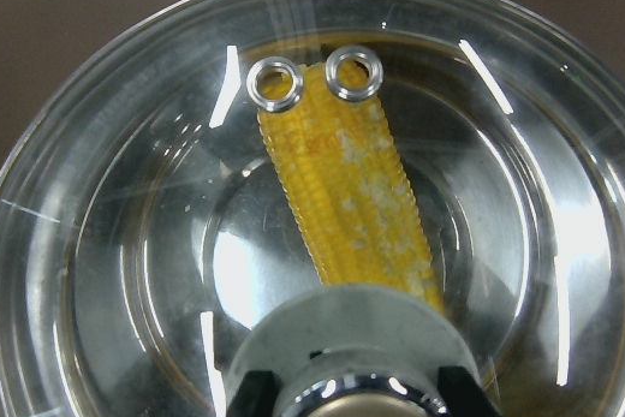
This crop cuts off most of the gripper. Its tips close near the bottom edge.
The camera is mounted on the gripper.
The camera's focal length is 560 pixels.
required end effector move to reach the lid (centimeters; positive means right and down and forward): -9.0, -2.7, 9.3
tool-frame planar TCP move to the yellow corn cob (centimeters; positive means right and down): -0.4, -6.7
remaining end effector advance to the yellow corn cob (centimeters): 6.6
